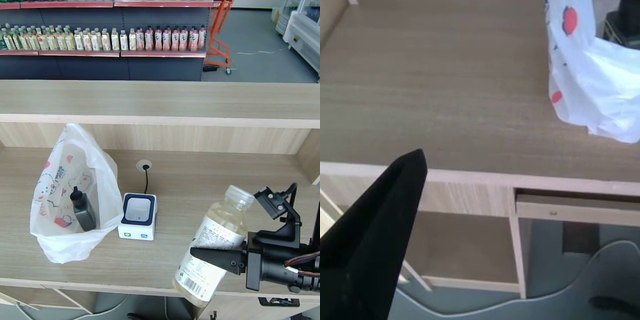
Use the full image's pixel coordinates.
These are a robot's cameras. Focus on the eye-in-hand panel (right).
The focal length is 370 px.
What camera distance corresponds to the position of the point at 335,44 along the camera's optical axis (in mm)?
610

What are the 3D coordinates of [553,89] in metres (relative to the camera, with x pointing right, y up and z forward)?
(0.089, 0.086, 0.450)

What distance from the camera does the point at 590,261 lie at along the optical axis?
1.038 metres

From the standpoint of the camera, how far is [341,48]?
60.1cm

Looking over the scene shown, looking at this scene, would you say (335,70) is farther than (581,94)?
Yes

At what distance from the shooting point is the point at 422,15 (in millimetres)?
640

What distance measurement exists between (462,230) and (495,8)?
60.6 centimetres

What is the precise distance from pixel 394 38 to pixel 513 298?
2.415 feet

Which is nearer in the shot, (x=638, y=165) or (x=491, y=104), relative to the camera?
(x=638, y=165)

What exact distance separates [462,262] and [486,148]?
594 millimetres

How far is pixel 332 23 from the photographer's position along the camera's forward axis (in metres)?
0.643

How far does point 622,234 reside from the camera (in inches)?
42.78

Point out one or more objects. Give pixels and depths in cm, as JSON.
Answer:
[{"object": "drawer", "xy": [621, 209], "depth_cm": 49.1}, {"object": "bag", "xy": [621, 79], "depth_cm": 33.9}]

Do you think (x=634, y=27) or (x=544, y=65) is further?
(x=544, y=65)

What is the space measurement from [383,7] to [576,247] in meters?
0.798

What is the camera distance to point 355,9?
26.04 inches

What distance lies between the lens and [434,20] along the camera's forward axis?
62.9 centimetres

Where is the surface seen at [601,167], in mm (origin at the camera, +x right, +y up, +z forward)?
(144, -9, 427)
